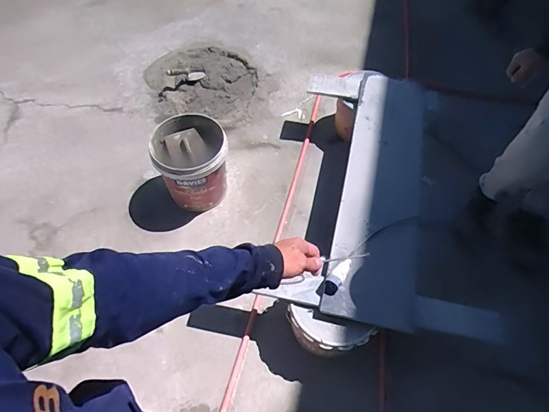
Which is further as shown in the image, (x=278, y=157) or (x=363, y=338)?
(x=278, y=157)

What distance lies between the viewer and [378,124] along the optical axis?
1.661 m

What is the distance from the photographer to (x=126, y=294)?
42.9 centimetres

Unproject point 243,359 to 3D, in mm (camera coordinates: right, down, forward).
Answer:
(-108, 536, 1372)

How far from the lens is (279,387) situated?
52.00 inches

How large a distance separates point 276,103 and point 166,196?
767 millimetres

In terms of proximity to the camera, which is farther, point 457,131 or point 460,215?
point 457,131

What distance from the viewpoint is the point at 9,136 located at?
184.7 cm

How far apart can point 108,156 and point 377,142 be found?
47.08 inches

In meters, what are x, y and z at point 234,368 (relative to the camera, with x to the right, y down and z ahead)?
(-0.138, 0.560, 1.351)

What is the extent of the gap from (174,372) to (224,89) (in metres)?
1.428

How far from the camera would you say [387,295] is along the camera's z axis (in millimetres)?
1234

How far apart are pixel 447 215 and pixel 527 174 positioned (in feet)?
1.138

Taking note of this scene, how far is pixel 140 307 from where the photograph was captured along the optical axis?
0.441 metres

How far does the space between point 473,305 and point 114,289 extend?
1225 mm

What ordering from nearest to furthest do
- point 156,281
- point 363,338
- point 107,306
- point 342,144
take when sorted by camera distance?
point 107,306
point 156,281
point 363,338
point 342,144

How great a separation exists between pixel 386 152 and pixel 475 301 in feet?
2.124

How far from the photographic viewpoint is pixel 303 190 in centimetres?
174.9

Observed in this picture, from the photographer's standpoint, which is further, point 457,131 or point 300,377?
point 457,131

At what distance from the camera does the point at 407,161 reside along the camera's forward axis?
5.251 ft

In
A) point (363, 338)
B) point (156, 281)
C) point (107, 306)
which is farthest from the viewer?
point (363, 338)

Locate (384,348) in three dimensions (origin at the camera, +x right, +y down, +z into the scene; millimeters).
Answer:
(375, 486, 1336)

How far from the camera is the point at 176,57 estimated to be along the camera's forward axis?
2.182 m
